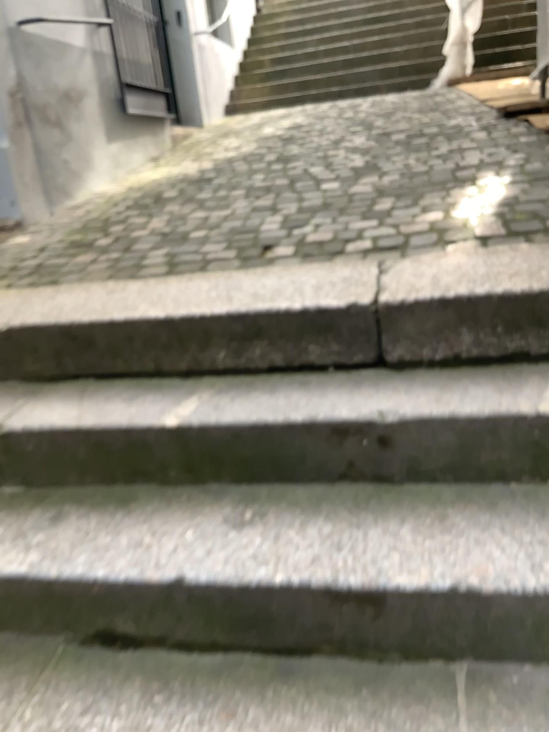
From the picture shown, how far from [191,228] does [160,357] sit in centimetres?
101

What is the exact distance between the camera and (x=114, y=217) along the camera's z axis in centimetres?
292

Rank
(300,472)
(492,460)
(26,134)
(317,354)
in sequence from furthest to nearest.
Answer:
(26,134) > (317,354) > (300,472) > (492,460)

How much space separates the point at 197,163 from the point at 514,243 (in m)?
2.66

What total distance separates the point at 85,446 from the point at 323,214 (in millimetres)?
1364

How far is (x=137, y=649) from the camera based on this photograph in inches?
48.2

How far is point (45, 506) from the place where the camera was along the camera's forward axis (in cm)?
145

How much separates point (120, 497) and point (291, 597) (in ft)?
1.68

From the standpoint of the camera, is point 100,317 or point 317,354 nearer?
point 317,354

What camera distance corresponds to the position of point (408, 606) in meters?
1.04

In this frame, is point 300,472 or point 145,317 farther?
point 145,317

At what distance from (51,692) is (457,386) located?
1.00 m

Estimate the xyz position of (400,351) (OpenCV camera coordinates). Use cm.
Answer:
(30, -1, 145)

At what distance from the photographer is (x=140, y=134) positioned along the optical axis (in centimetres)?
427

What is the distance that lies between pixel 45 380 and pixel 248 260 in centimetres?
73

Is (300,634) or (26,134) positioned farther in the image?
(26,134)

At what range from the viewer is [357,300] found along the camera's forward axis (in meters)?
1.47

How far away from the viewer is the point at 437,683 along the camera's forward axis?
1041 millimetres

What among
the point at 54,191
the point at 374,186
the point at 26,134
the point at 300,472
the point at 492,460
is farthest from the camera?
the point at 54,191

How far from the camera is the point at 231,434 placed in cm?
137

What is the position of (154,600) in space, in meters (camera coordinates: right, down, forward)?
(-0.22, 0.45, 1.15)

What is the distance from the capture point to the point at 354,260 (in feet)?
6.03

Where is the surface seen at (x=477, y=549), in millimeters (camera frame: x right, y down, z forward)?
(363, 339, 1101)
